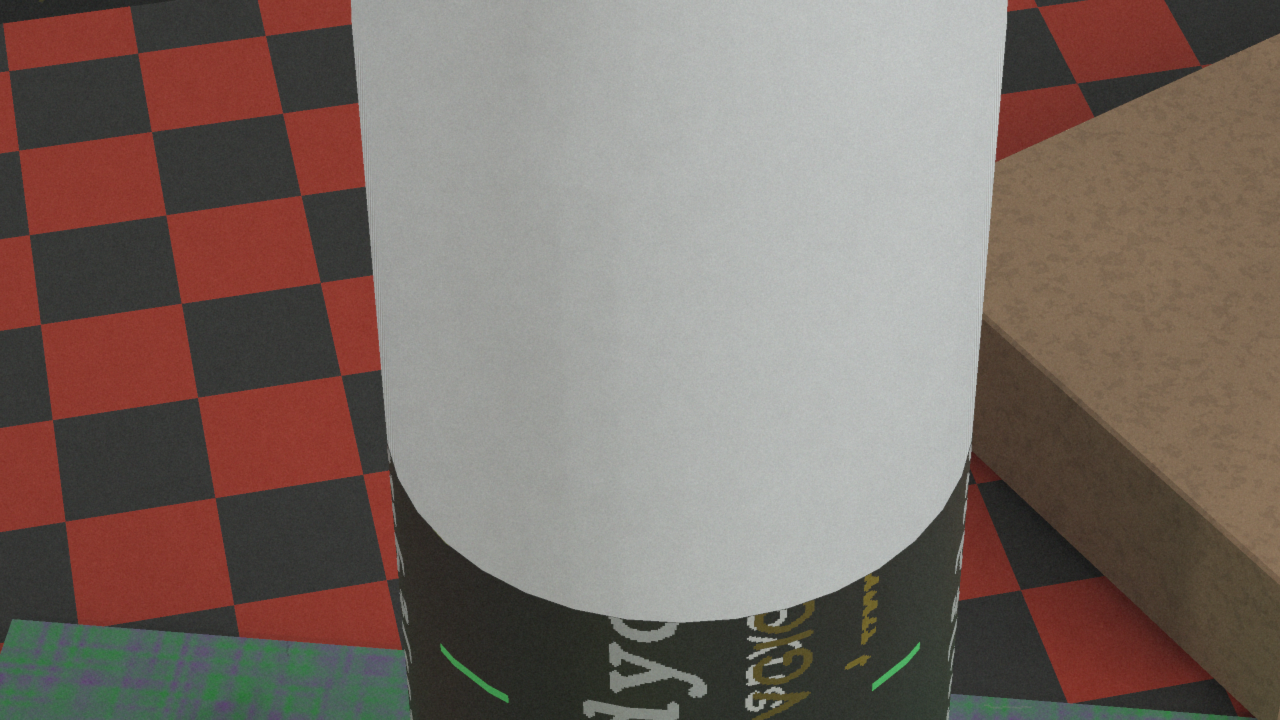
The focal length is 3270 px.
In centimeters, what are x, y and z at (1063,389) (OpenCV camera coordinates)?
(8.6, 0.6, 66.1)

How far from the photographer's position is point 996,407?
686mm

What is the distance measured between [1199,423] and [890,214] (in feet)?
0.814

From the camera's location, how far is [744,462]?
0.438m

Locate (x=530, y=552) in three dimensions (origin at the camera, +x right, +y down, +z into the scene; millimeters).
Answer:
(-15, 27, 456)

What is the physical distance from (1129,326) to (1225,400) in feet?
0.092

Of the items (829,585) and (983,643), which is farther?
(983,643)

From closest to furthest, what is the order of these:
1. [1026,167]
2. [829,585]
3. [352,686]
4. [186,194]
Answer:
[829,585] < [352,686] < [1026,167] < [186,194]

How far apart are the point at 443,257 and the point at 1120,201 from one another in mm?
303

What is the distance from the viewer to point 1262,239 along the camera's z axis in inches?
27.29

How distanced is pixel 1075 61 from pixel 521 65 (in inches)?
16.62

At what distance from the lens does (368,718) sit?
65.0 cm

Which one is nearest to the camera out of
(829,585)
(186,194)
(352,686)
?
(829,585)

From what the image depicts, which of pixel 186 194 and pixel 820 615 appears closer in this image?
pixel 820 615

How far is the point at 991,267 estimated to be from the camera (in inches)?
27.06

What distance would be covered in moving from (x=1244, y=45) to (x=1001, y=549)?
7.42 inches

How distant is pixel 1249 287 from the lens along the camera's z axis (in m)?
0.682

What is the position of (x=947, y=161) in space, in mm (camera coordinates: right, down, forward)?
(40, -26, 423)

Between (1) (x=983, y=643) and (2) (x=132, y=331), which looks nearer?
(1) (x=983, y=643)

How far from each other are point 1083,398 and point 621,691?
8.41 inches

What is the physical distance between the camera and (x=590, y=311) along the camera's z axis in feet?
1.379

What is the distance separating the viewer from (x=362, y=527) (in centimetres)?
69.2

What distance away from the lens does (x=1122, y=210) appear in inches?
27.58
